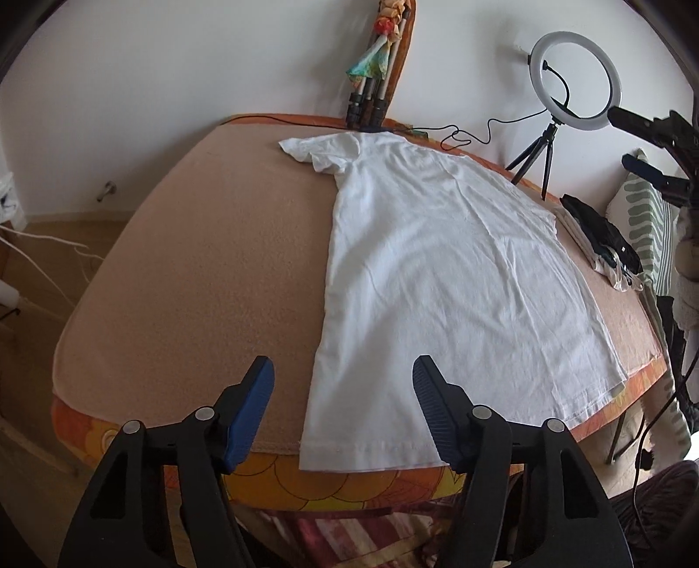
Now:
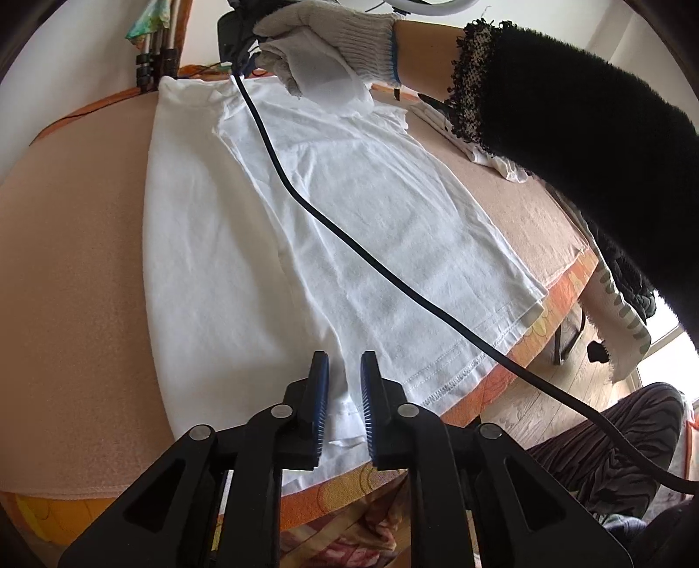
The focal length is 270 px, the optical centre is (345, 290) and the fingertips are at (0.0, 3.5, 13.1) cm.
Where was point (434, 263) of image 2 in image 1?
[575, 343]
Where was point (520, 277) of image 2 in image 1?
[615, 363]
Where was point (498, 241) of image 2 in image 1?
[606, 336]
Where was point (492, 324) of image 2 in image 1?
[597, 387]
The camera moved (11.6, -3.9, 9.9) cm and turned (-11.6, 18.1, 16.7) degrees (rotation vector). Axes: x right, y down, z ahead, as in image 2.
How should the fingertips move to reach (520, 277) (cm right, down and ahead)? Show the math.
Same point in image 1: (615, 363)
Lens distortion: too large to triangulate
Depth ≈ 21.9 cm
Right of the camera ≈ 16.8 cm
Down from the camera ≈ -1.2 cm
From the fingertips = (right, down, depth) − fingertips = (16.8, -1.2, 21.9) − (0.0, 3.5, 13.1) = (16.8, -4.7, 8.8) cm
Would closing now pinch that exact spot? no
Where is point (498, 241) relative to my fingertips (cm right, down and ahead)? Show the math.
Same point in image 1: (606, 336)
Lens distortion: too large to triangulate
Depth ≈ 24.1 cm
Right of the camera ≈ 15.7 cm
Down from the camera ≈ -5.0 cm
From the fingertips = (right, down, depth) − fingertips = (15.7, -5.0, 24.1) − (0.0, 3.5, 13.1) = (15.7, -8.5, 11.0) cm
Would closing now pinch that exact spot? no
